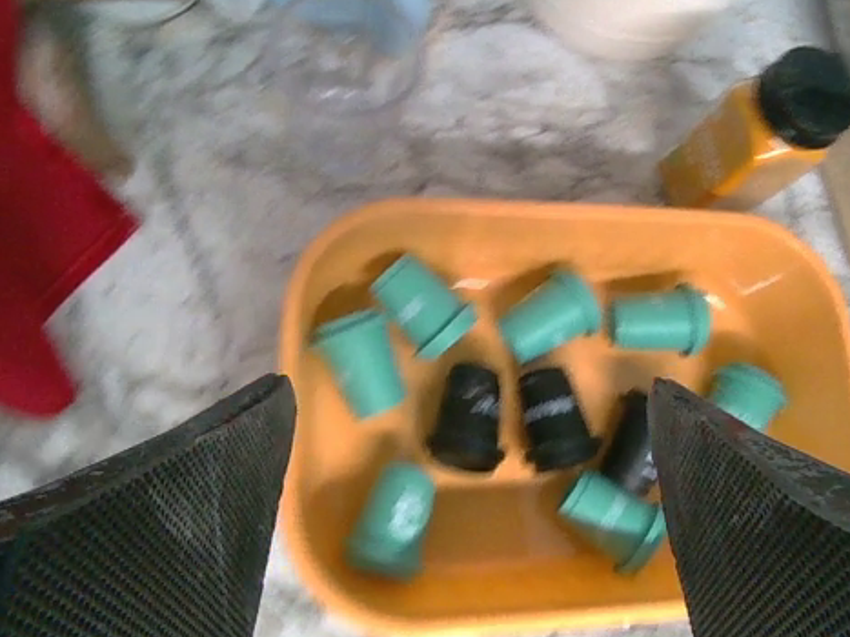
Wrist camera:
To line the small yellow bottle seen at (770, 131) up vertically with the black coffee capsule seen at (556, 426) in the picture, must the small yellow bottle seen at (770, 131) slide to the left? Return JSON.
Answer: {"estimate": "yes"}
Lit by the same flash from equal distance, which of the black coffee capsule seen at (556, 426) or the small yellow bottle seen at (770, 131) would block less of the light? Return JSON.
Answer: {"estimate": "the black coffee capsule"}
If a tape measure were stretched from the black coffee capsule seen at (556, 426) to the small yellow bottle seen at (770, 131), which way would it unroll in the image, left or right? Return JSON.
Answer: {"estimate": "right"}
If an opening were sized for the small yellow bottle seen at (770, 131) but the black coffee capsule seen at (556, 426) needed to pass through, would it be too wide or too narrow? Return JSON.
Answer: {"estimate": "too wide"}
